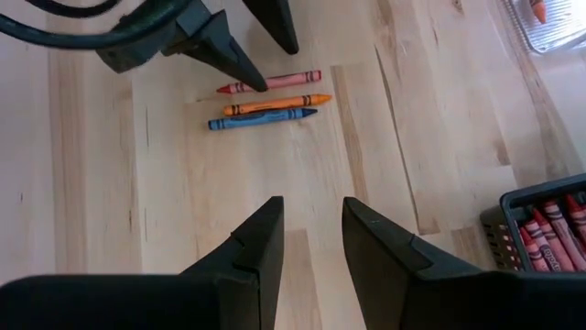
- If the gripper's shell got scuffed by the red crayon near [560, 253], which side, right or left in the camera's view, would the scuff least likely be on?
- left
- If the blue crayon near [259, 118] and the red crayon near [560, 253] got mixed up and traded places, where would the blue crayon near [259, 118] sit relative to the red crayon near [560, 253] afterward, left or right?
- right
